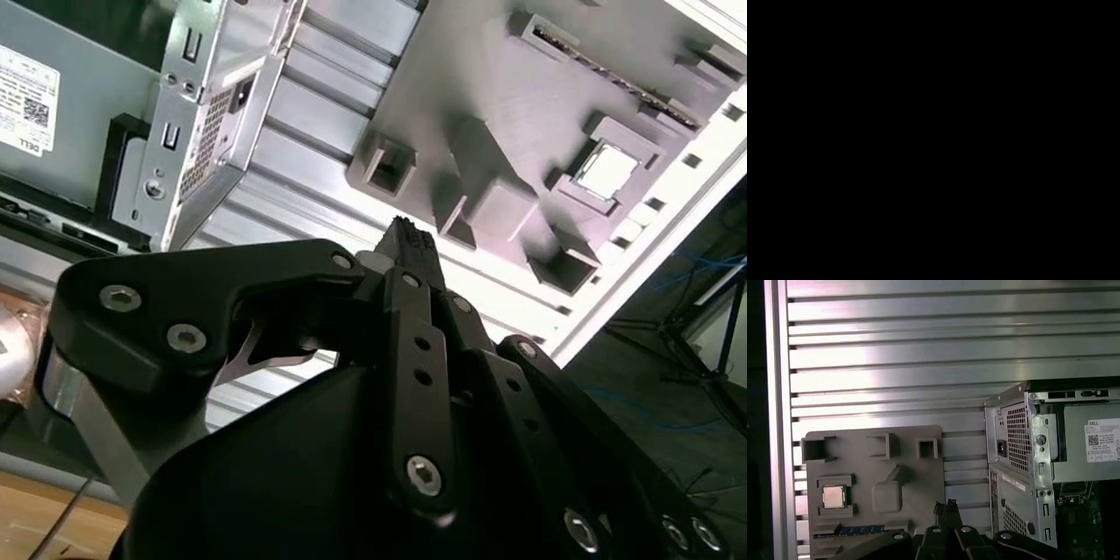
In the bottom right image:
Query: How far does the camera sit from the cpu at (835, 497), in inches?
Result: 13.9 in
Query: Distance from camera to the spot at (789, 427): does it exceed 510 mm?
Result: no
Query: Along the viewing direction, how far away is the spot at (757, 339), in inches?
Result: 47.7 in
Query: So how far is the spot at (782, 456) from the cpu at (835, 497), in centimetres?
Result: 11.6 cm
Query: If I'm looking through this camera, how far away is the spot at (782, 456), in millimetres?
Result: 375 mm
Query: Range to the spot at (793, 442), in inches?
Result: 14.8 in
